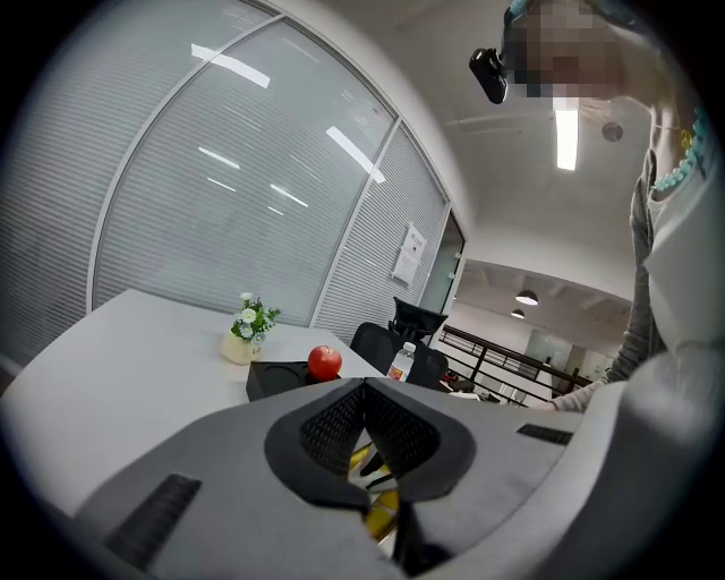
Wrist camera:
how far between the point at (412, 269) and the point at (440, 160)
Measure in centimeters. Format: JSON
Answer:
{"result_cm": 119.8}
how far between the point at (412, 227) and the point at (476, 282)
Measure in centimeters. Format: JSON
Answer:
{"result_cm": 315.9}
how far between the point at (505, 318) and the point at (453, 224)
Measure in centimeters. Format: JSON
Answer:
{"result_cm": 299.7}
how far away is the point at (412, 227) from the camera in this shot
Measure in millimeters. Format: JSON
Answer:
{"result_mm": 1354}
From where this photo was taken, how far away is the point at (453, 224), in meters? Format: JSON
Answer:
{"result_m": 2.059}
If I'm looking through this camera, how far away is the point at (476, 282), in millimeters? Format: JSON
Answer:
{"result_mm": 3574}
